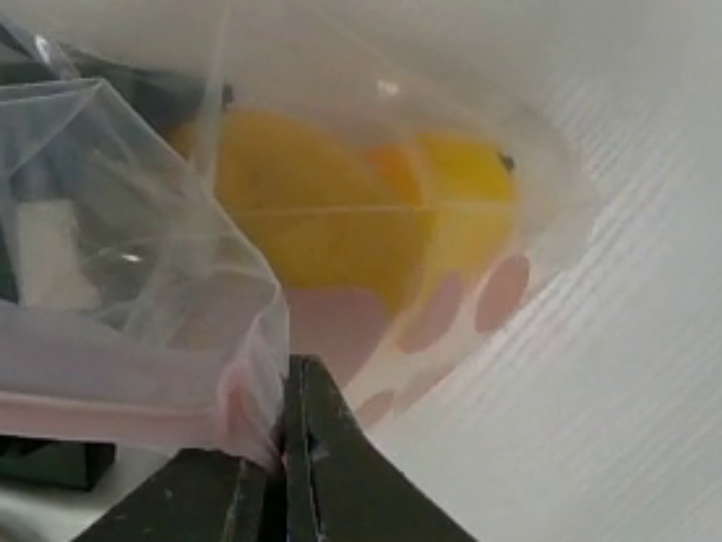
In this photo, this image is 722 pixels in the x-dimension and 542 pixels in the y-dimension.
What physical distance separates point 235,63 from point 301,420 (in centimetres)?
23.3

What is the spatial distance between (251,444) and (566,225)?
0.261 m

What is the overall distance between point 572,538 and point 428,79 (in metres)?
0.179

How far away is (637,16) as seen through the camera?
0.332 meters

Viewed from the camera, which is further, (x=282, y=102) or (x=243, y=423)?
(x=282, y=102)

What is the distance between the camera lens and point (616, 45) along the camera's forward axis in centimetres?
33.5

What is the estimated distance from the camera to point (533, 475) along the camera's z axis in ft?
1.248

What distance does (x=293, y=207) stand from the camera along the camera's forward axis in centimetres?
25.0

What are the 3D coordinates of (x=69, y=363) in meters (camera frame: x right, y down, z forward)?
(-0.035, 0.011, 0.120)

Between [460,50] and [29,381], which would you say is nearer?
[29,381]

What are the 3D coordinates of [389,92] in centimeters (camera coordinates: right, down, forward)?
(0.9, -5.9, 33.6)

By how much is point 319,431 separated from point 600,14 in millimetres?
256

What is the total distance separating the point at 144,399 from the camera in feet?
0.377

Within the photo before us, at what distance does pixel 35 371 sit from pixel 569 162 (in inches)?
10.12

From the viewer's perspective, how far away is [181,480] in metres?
0.097

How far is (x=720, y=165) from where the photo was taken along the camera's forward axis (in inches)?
13.62

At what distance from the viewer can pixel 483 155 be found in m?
0.319

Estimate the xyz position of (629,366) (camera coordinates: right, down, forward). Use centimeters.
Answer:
(9.4, 3.3, 36.7)

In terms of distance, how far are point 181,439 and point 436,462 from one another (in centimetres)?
27.9

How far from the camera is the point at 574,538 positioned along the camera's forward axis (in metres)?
0.388
